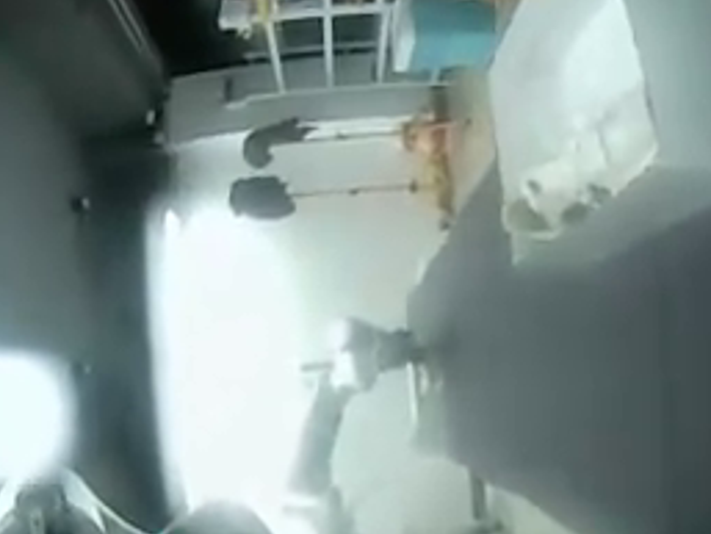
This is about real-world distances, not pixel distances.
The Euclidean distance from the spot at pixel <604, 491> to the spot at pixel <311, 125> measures 4.7 metres.
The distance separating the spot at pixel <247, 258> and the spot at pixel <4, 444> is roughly 2.5 metres.
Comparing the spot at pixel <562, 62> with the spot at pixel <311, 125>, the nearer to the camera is the spot at pixel <562, 62>.
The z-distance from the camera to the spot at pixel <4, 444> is 2.9 metres.
